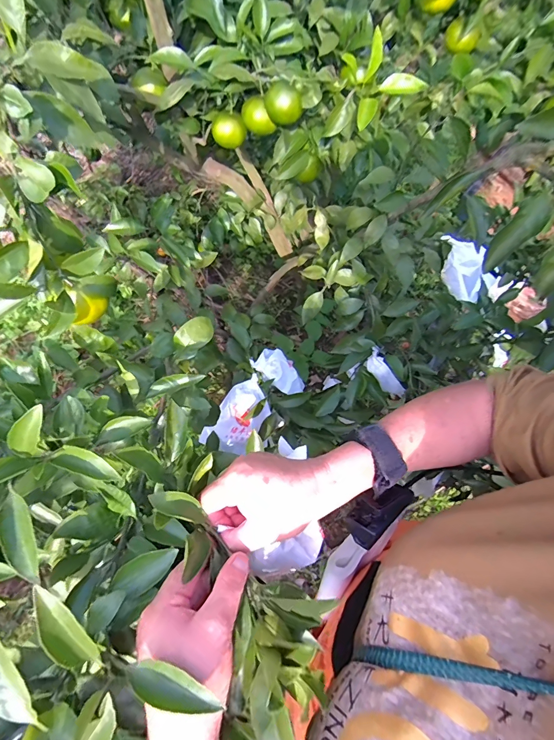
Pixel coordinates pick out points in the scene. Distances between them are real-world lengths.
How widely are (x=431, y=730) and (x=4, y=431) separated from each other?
34.4 cm

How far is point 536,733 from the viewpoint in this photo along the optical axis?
6.78 inches

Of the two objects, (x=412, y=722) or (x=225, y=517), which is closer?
(x=412, y=722)

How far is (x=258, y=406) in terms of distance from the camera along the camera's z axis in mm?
741

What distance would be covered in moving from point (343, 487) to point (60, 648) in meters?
0.211

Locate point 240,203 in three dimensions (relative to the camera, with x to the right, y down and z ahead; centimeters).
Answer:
(-10.0, -46.2, 100.9)

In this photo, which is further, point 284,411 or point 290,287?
point 290,287

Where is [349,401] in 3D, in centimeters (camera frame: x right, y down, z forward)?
(14.2, 6.1, 71.1)

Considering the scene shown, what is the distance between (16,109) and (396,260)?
1.904ft

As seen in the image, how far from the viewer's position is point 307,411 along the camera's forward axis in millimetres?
711

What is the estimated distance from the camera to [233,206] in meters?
1.027

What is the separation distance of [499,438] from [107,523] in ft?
1.166

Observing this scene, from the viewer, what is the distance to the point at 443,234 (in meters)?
0.798

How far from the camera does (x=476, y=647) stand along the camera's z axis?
0.721 ft

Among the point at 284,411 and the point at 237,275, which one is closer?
the point at 284,411

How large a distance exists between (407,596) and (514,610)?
0.076 m

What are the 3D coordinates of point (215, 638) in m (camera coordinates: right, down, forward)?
(-0.040, 0.172, 0.234)

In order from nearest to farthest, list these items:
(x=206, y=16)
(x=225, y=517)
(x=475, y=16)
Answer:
(x=225, y=517) < (x=206, y=16) < (x=475, y=16)

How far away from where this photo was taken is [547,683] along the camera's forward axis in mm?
177

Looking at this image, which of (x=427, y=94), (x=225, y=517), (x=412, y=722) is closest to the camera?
(x=412, y=722)

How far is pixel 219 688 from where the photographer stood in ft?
0.716

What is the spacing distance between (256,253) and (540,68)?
1.114 meters

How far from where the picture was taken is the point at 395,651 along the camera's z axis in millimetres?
251
